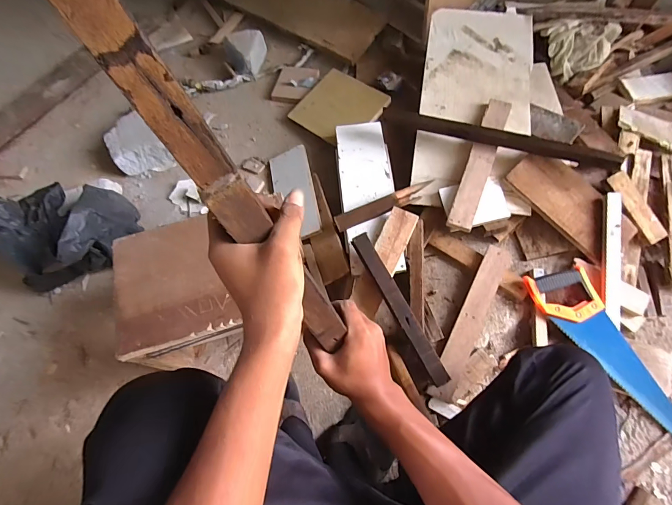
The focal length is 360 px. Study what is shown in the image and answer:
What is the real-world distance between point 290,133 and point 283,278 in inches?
32.33

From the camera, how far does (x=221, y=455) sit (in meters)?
0.255

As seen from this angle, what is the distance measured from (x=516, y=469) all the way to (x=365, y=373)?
245mm

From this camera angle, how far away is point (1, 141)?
1.082 metres

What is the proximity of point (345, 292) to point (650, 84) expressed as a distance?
96.4cm

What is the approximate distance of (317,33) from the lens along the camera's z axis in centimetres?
113.6

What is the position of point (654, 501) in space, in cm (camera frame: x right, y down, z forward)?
(57.6, 45.0, 60.0)

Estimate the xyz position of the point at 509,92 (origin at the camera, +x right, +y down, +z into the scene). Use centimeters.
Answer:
(42.2, -38.5, 86.0)

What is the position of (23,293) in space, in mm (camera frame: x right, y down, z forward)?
(-737, 100, 890)

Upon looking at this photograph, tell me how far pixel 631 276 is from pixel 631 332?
12.6cm

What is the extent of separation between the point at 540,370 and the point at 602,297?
12.82 inches

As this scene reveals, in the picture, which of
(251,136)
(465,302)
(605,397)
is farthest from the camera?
(251,136)

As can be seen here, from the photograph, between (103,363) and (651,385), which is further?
(103,363)

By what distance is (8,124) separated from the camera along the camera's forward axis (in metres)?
1.104

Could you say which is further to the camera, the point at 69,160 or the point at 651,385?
the point at 69,160

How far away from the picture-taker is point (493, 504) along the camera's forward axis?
0.319 metres

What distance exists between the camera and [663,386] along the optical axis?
26.48 inches

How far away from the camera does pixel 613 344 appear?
698mm

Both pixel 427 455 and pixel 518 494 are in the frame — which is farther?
pixel 518 494

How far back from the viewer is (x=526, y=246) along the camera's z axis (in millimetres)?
793

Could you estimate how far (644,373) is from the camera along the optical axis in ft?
2.238

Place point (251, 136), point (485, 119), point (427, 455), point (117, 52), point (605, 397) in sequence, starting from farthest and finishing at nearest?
point (251, 136), point (485, 119), point (605, 397), point (427, 455), point (117, 52)

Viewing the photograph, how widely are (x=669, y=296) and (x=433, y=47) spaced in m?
0.804
